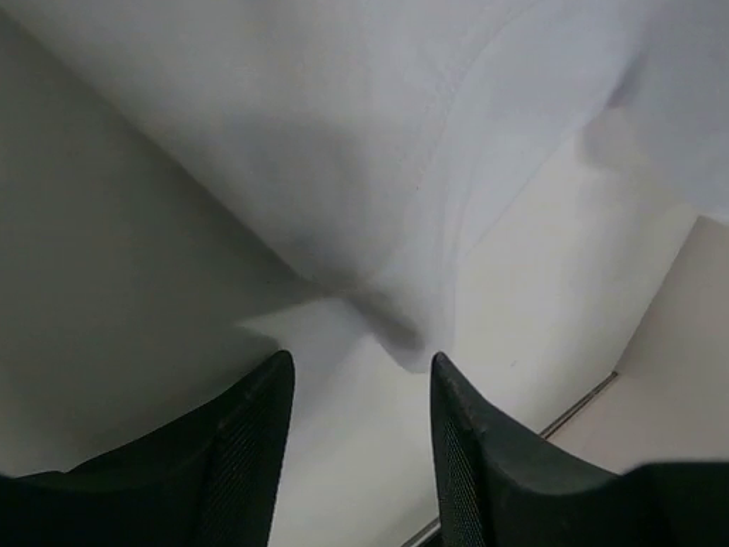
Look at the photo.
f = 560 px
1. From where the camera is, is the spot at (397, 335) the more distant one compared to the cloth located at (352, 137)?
Yes.
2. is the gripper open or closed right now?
it's open, with a clear gap between the two fingers.
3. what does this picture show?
a close-up, dimly lit view of pale white fabric draped over a light surface, with two black gripper fingers at the bottom edge.
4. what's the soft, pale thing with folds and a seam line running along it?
it looks like a piece of white cloth, maybe a garment.
